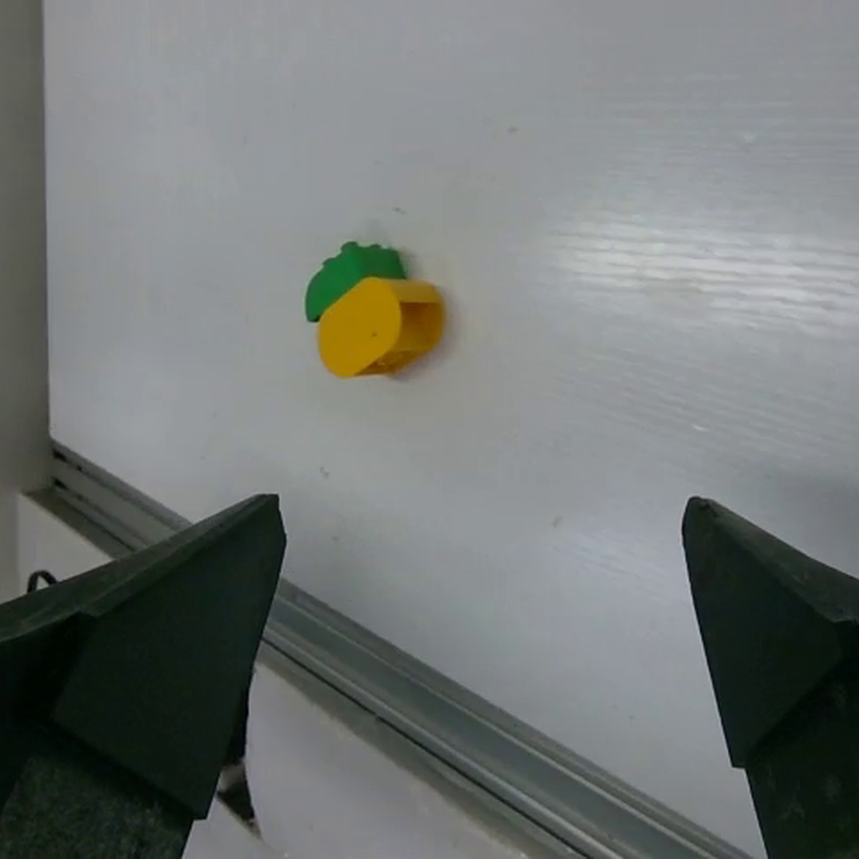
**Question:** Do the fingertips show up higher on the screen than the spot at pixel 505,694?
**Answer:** Yes.

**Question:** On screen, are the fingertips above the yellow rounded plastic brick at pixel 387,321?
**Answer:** No.

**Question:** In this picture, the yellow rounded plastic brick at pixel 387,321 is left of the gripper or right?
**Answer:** Left.

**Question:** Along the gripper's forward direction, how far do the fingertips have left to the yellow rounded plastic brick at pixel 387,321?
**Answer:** 169 mm.

